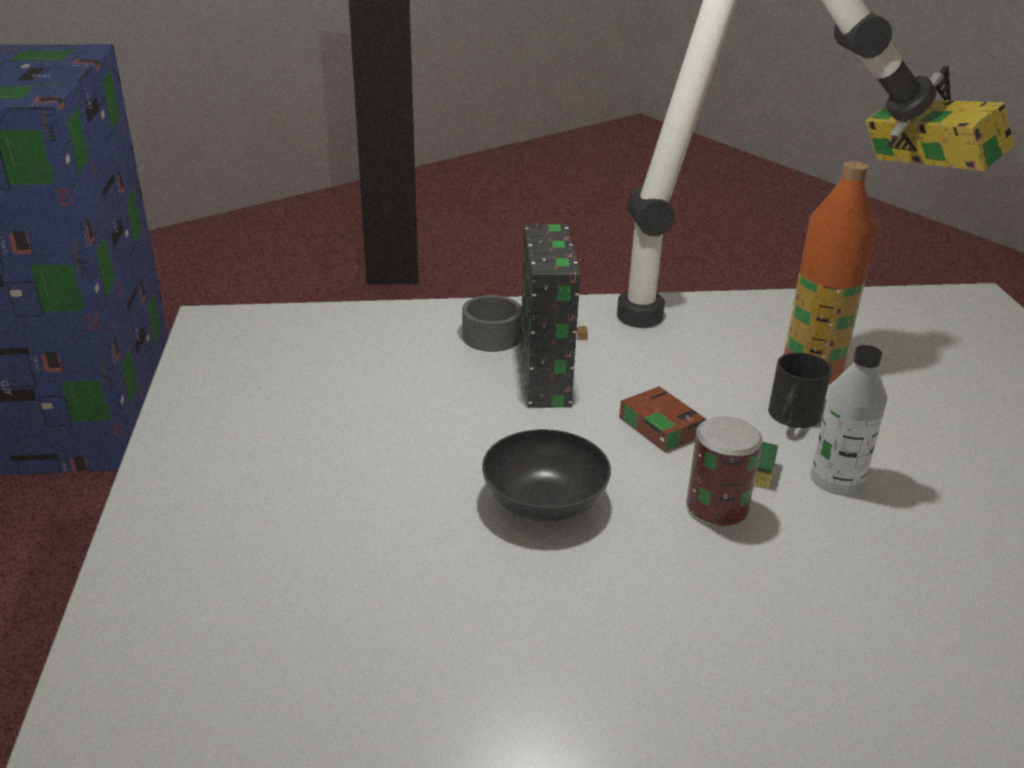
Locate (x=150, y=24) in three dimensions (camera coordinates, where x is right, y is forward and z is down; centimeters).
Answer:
(-114.5, 313.8, -113.9)

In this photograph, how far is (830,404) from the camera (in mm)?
1166

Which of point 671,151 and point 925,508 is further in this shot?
point 671,151

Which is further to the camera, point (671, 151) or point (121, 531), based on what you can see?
point (671, 151)

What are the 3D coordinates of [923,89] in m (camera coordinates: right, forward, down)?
(0.591, 1.424, -0.423)

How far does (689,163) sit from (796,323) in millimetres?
2864

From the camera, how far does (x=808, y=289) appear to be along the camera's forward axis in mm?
1357

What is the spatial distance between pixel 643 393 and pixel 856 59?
2.891 m

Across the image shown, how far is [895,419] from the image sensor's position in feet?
4.421

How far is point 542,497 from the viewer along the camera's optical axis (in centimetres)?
118.3

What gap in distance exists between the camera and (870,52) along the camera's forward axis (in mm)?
1367

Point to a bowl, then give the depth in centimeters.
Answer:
(546,474), 121.8 centimeters

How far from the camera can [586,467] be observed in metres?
1.203

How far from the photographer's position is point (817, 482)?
3.994ft

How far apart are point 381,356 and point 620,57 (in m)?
3.383

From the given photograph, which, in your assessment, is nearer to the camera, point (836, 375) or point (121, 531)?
point (121, 531)

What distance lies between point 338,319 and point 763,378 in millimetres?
652

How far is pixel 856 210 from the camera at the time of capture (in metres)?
1.290

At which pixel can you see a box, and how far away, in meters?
[947, 135], 1.429 meters
